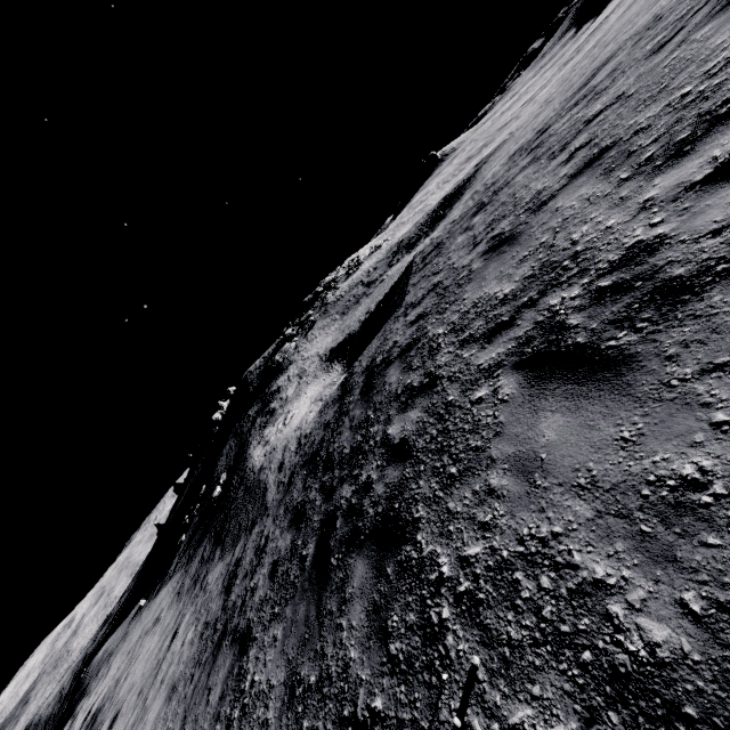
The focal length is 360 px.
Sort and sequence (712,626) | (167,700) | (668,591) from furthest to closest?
(167,700) → (668,591) → (712,626)

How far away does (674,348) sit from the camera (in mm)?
2225

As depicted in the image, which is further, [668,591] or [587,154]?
[587,154]

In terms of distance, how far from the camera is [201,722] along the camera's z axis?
5.61 m

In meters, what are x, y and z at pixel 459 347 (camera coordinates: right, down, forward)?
(1.33, -0.25, 5.16)

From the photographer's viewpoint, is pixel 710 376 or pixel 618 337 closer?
pixel 710 376

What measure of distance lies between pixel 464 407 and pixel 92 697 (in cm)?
2578

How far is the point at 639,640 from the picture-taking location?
1551mm

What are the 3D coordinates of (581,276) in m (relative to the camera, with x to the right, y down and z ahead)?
(2.14, -0.88, 3.62)

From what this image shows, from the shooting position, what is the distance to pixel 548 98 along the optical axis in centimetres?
1612

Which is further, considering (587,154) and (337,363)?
(337,363)

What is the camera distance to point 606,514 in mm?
1969

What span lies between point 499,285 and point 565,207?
1.35 m

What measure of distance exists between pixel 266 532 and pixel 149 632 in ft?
41.2

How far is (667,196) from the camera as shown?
325 cm

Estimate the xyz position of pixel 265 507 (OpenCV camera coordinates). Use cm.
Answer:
(-312, 444, 1141)

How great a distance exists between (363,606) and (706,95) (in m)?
6.28

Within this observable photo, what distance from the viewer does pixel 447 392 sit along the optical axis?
4547 millimetres

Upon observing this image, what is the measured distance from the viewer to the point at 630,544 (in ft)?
5.86

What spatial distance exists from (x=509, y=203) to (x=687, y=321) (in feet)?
21.3

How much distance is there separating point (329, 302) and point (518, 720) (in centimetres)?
3514

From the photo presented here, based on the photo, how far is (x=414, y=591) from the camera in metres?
3.01

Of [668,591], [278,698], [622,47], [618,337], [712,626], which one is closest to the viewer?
[712,626]
